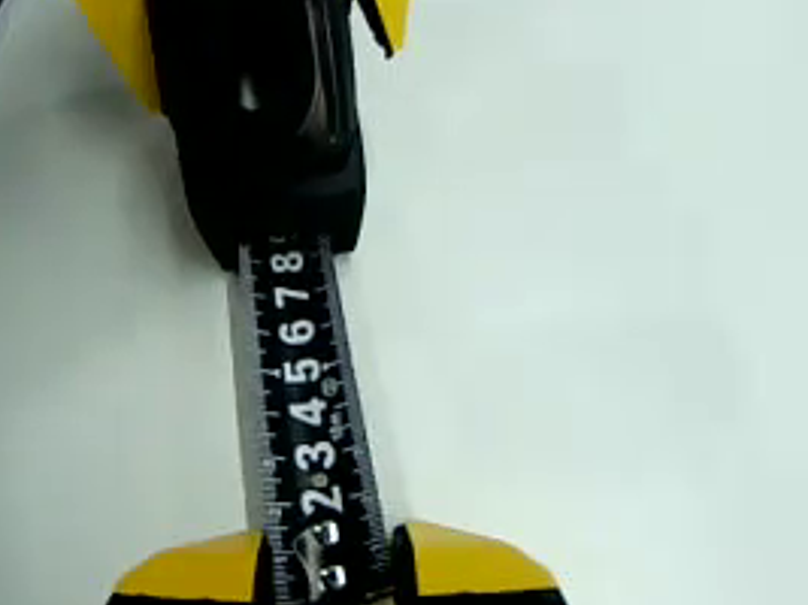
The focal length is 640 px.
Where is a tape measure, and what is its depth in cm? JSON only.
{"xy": [313, 479], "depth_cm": 12.1}
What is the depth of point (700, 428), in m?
0.133
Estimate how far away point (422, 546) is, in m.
0.096
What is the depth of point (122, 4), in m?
0.147
